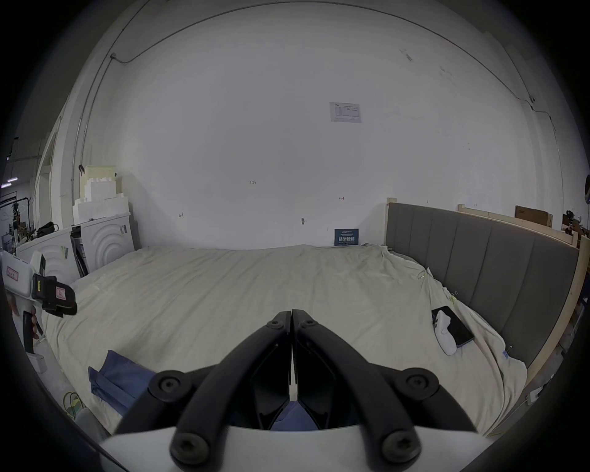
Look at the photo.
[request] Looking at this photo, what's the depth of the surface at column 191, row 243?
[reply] 125.9 centimeters
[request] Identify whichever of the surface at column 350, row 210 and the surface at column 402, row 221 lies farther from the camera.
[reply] The surface at column 350, row 210
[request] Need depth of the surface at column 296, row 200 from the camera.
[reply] 115.9 centimeters
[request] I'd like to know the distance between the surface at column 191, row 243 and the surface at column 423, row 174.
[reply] 191.5 centimeters
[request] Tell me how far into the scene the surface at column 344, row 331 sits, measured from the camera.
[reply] 40.8 centimeters
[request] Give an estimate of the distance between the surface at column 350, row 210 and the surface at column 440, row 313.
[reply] 91.2 centimeters
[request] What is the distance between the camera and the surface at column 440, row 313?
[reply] 33.0 centimeters
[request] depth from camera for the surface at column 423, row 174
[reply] 105.6 centimeters
